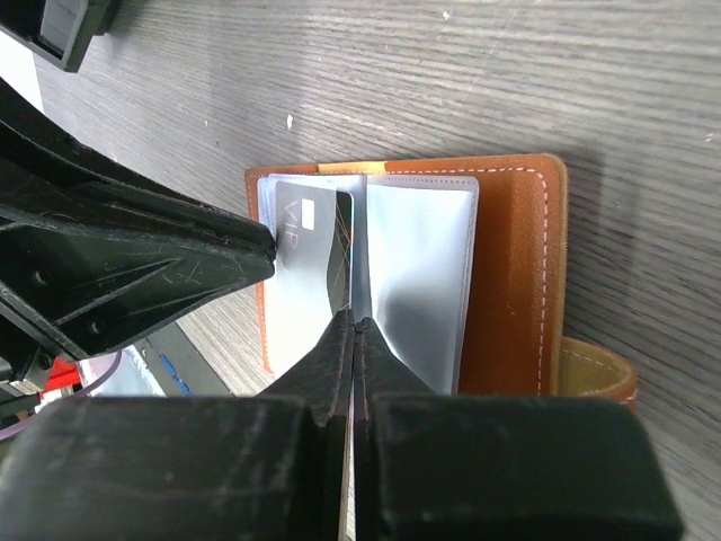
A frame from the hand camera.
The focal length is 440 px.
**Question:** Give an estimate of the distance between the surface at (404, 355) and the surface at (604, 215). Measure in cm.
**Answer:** About 6.5 cm

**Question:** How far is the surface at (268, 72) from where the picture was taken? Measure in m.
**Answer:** About 0.182 m

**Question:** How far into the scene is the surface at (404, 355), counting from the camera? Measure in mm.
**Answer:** About 130 mm

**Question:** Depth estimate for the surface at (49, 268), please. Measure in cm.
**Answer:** About 15.3 cm

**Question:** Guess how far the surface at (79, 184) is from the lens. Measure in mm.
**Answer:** About 154 mm

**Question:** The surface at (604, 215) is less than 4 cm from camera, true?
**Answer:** No

